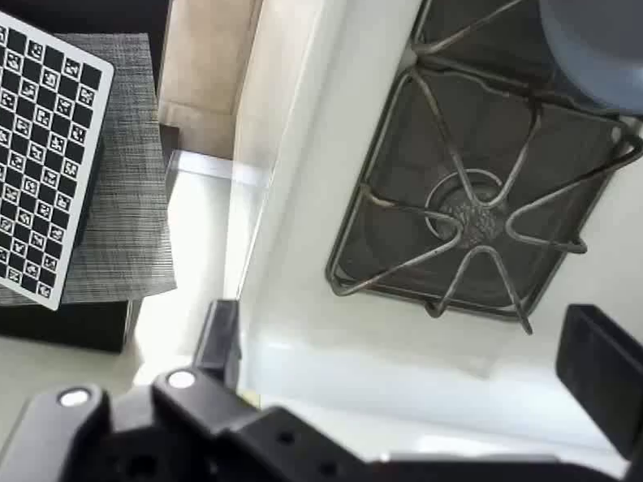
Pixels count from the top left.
[request] what is distance of point x=164, y=196 to the camera
[reply] 713 mm
[request] I'm trying to tell which is farther from the camera, point x=558, y=418 or point x=634, y=23.
[reply] point x=558, y=418
[request] Work out how far point x=210, y=23 is from the camera's viewpoint.
[reply] 1490 mm
[request] Who's farther from the camera here, point x=130, y=154 or point x=312, y=395?
[reply] point x=130, y=154
